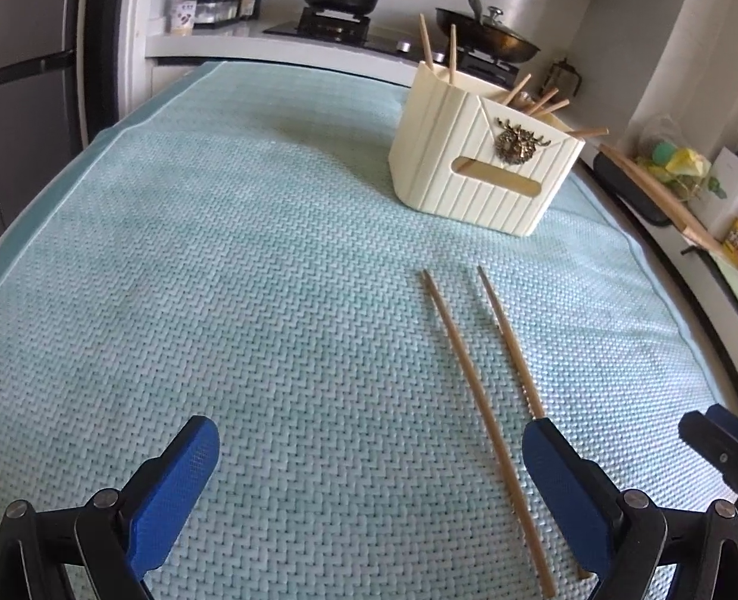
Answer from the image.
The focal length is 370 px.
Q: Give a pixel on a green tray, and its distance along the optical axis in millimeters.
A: The camera can't see the green tray from here.
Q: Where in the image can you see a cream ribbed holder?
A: (x=482, y=157)
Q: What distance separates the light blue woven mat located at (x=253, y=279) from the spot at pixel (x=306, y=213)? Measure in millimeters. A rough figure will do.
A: 89 millimetres
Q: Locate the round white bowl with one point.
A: I can't answer that: there isn't a round white bowl in the photo.
